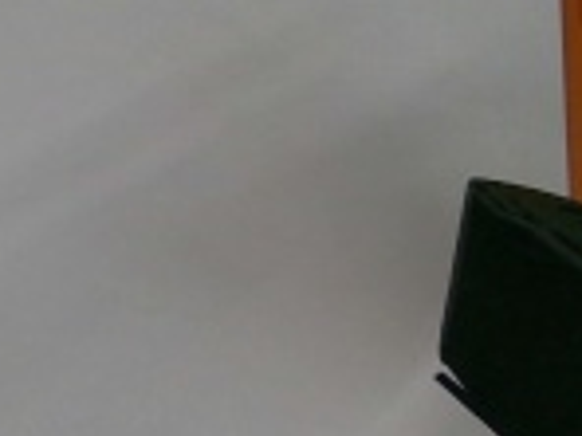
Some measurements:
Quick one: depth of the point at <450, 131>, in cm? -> About 40.7 centimeters from the camera.
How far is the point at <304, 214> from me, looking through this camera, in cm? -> It's roughly 34.2 centimeters from the lens.
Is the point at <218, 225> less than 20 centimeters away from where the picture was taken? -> Nope
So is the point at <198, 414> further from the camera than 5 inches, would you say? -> Yep
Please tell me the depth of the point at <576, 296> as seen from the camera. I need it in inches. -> Roughly 3.5 inches from the viewpoint.
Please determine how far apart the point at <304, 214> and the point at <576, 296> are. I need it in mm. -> Somewhere around 254 millimeters.
